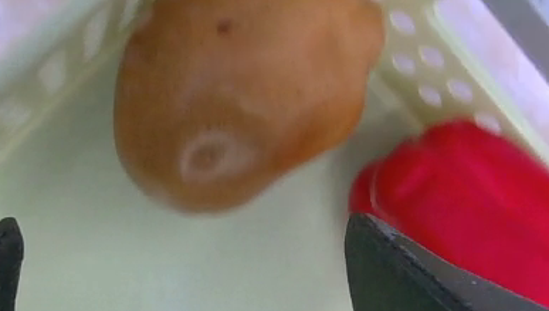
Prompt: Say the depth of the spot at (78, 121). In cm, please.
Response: 20.2

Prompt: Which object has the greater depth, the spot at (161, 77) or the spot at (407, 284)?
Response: spot at (161, 77)

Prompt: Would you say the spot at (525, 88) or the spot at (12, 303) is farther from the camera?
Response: spot at (525, 88)

